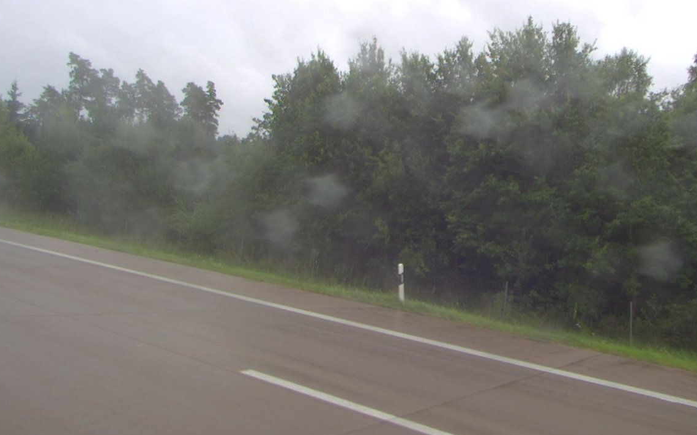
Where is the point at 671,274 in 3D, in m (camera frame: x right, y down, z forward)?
(15.00, 2.52, 26.42)

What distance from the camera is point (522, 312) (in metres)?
25.4

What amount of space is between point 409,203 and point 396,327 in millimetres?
20019

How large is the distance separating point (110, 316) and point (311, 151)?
85.8 ft

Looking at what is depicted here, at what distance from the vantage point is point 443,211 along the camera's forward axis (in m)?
28.7

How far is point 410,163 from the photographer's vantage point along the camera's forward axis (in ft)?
100.0

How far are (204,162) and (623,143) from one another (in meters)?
33.5

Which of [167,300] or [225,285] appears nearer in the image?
[167,300]

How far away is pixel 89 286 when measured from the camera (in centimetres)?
1090

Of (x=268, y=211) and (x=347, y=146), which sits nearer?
(x=347, y=146)

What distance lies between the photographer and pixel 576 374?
7809 millimetres

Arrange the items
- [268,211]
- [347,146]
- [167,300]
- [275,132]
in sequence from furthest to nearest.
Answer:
[275,132] > [268,211] > [347,146] > [167,300]

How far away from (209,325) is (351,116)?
2492 centimetres

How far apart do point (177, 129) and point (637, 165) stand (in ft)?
113

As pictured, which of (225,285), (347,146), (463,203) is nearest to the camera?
(225,285)

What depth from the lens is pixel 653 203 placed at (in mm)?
21654

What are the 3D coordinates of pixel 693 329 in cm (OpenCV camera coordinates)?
(1341, 420, 2194)

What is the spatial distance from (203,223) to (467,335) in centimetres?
2788

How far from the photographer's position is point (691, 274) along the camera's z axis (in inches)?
877

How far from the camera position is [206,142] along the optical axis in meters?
47.8

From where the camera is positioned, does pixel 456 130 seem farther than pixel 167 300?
Yes

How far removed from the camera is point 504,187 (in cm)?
2550

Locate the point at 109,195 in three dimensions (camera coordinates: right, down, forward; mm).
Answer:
(-16513, -1419, 44678)
